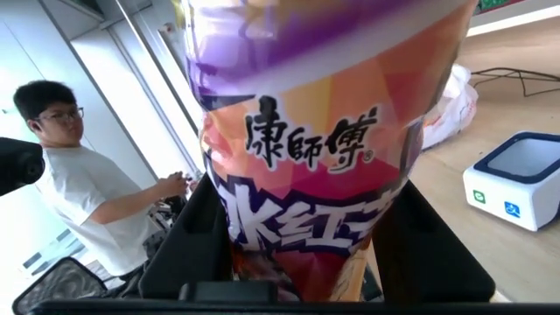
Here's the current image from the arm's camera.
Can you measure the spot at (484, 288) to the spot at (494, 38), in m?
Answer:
approx 0.980m
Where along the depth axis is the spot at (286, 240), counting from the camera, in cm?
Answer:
About 7.7cm.
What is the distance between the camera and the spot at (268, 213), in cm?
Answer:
I'd estimate 7.1cm.
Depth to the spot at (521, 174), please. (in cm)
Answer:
Its depth is about 33.5cm.
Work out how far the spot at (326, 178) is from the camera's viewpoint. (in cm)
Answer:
Roughly 6.6cm.
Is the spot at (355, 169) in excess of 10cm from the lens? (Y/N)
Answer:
N
